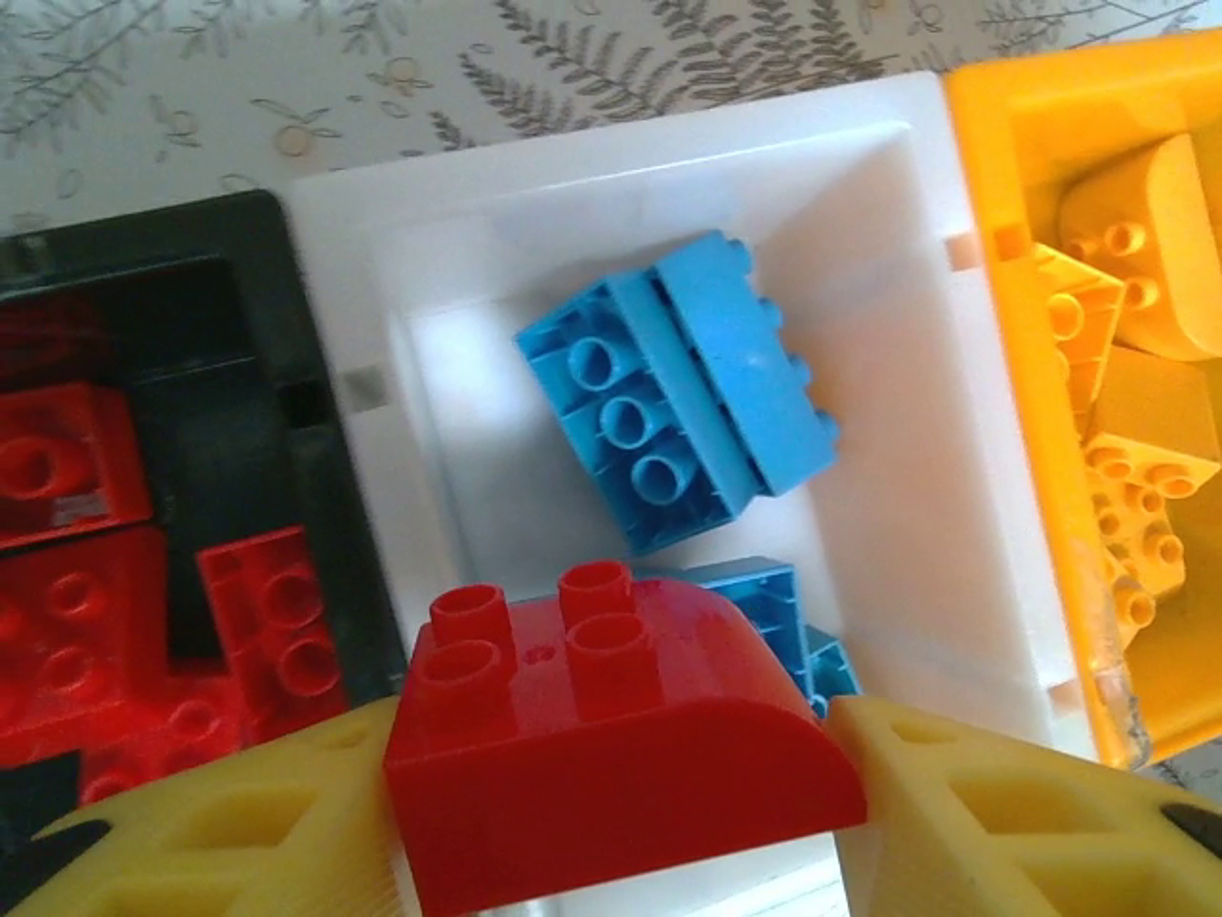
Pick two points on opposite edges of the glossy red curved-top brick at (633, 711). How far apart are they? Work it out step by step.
Real size ≈ 4.3 cm
Opposite edges: (386, 769), (789, 676)
Size in the image = sqrt((789 - 386)^2 + (769 - 676)^2) = 414 px
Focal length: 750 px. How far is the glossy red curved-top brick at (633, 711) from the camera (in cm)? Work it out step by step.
Depth = focal length * real size / size in the image = 750 * 4.3 / 414 = 7.8 cm
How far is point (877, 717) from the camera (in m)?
0.082
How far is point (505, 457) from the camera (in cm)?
19.9
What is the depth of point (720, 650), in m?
0.084
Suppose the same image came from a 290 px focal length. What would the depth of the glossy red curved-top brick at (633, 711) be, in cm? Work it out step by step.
Depth = focal length * real size / size in the image = 290 * 4.3 / 414 = 3.0 cm
